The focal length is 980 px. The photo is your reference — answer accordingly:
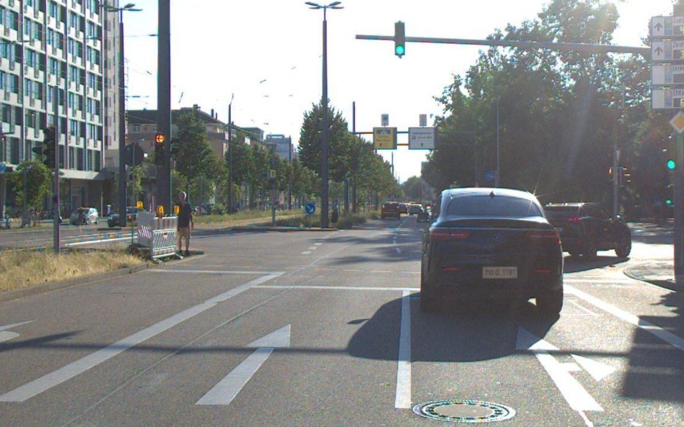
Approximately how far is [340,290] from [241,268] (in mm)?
6416

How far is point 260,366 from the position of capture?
930cm

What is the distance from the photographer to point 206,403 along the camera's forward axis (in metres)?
7.59

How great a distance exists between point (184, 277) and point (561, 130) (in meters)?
46.2

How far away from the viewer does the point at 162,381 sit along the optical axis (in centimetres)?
851

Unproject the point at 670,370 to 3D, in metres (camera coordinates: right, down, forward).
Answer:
(3.07, 1.40, 9.01)

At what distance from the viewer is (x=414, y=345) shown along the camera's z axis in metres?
10.7

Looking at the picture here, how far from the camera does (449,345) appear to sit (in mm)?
10659

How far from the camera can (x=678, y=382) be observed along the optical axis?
8.38m

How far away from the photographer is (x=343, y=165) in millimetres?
72134

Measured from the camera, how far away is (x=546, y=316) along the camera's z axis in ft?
43.2

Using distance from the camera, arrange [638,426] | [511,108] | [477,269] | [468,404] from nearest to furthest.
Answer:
[638,426], [468,404], [477,269], [511,108]

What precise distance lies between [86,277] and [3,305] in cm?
394

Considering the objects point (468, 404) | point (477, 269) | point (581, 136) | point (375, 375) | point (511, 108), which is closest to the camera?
point (468, 404)

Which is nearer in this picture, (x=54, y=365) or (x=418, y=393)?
(x=418, y=393)

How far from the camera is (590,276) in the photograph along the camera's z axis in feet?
70.5

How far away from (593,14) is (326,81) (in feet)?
85.0

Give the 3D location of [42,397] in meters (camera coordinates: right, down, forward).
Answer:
(-2.33, 1.37, 7.80)

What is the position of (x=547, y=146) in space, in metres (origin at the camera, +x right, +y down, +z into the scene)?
(14.05, -4.36, 66.07)

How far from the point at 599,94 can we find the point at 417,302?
193 feet

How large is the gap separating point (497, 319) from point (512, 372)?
410cm

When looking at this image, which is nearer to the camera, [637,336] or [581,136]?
[637,336]

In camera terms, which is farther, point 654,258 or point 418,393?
point 654,258
